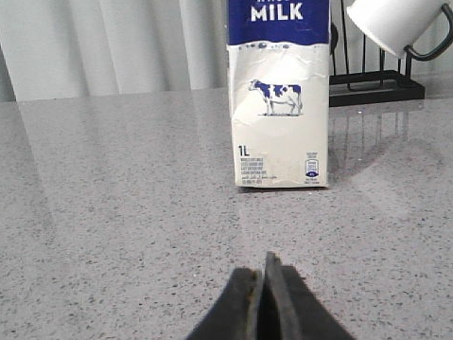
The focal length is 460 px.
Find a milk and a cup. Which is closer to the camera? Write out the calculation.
Milk: pixel (277, 47), depth ≈ 32.1 cm
Cup: pixel (393, 12), depth ≈ 51.9 cm
Depths: 32.1 < 51.9
Answer: milk
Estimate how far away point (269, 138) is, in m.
0.35
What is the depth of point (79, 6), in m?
0.72
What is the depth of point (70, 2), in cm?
71.7
